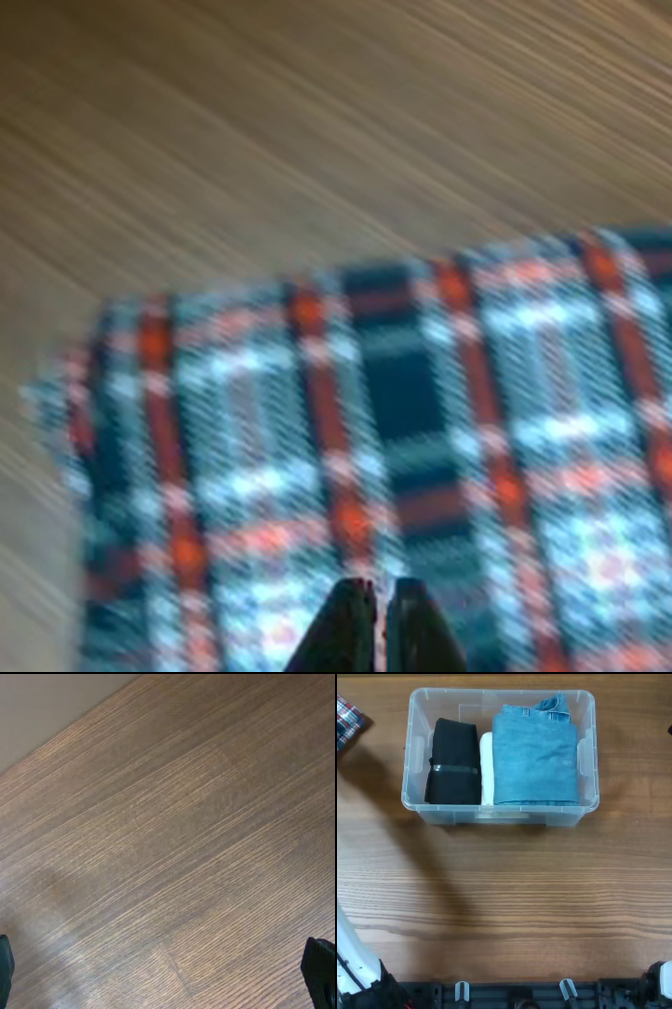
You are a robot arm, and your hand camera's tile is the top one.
The plaid cloth at x=588, y=481 lies at roughly 193 millimetres from the camera.
The surface at x=228, y=13 sits 296 millimetres from the camera.
The distance from the camera to the surface at x=150, y=228 is 271 millimetres.
Comparing how far the surface at x=1, y=1 and the surface at x=264, y=521 are from the camera, the nearer is the surface at x=264, y=521.
The distance from the camera to the surface at x=371, y=375 is 206 millimetres.
The estimated depth of the surface at x=571, y=367 from the camera is 202 millimetres.
The surface at x=392, y=445 has a depth from the camera of 199 millimetres.
